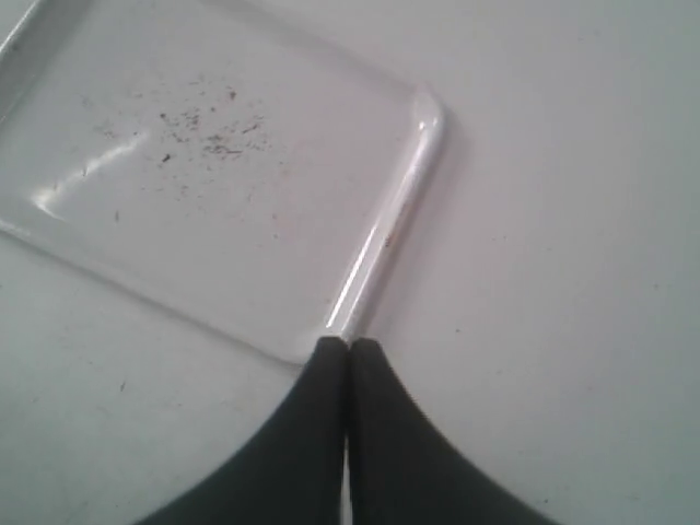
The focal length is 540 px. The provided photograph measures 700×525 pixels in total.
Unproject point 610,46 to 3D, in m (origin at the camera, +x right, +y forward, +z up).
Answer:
(0.187, 0.389, 0.138)

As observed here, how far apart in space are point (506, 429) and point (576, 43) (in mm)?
269

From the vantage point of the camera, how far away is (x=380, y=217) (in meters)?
0.34

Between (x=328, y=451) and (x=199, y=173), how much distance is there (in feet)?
0.92

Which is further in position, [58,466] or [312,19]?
[312,19]

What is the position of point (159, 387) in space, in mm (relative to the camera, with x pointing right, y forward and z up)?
(-106, 304, -83)

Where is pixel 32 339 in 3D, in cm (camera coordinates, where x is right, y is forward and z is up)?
(-17.6, 30.2, -5.5)

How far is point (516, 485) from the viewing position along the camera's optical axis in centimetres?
31.3

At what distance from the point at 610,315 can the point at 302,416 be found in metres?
0.31

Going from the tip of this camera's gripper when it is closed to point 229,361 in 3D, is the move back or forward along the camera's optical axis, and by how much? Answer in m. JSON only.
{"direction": "forward", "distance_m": 0.191}

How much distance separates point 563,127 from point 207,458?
0.31 metres

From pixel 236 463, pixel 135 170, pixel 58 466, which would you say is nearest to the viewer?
pixel 236 463

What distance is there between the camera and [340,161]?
34.5cm

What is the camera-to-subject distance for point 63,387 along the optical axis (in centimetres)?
29.8

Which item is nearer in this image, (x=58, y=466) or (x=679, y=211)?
(x=58, y=466)

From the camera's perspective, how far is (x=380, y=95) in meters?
0.36

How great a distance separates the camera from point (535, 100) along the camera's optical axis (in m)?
0.37

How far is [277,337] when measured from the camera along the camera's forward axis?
1.033 ft

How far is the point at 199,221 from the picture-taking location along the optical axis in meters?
0.33

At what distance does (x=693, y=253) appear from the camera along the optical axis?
35.9cm

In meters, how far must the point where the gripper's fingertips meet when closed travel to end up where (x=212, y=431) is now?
0.21

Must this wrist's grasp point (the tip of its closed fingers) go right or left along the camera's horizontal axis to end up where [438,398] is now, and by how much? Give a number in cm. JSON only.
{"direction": "right", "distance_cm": 5.3}

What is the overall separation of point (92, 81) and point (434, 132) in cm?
21.8

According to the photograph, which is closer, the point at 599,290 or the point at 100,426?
the point at 100,426

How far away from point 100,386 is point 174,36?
22.0cm

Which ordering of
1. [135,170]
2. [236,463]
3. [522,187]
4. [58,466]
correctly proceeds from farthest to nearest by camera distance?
1. [522,187]
2. [135,170]
3. [58,466]
4. [236,463]

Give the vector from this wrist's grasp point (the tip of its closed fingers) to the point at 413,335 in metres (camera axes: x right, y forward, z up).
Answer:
(0.040, 0.206, -0.026)
